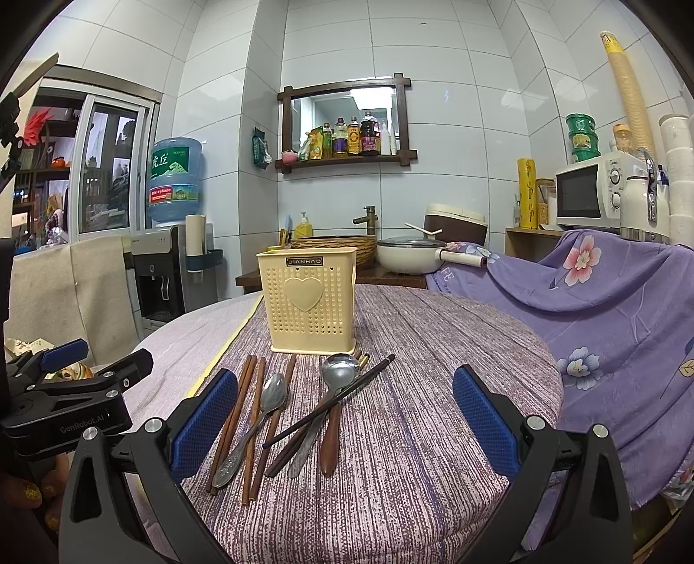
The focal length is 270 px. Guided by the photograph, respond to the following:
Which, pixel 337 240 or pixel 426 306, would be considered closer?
pixel 426 306

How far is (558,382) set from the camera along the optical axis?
9.82 inches

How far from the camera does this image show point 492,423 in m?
0.072

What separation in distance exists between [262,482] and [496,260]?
3.099 ft

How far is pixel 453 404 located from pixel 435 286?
71.5cm

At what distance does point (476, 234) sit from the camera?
1.073 meters

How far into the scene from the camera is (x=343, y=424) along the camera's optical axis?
0.240 metres

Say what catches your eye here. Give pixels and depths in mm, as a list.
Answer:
- thin steel spoon (253,429): 225 mm

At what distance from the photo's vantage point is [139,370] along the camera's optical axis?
0.126 meters

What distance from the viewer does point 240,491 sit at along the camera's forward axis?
152mm

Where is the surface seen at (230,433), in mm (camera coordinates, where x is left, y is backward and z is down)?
(114, -218, 138)

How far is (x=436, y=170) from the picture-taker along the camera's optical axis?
1246 millimetres

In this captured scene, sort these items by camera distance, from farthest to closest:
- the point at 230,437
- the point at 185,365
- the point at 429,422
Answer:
1. the point at 185,365
2. the point at 429,422
3. the point at 230,437

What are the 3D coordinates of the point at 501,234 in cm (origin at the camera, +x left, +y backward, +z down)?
(-83.8, -125.2, -31.8)

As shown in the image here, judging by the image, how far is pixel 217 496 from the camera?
144 millimetres

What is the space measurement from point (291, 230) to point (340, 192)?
1.148ft

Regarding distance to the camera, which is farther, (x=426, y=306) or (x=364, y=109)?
(x=364, y=109)

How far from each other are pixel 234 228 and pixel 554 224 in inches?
56.08
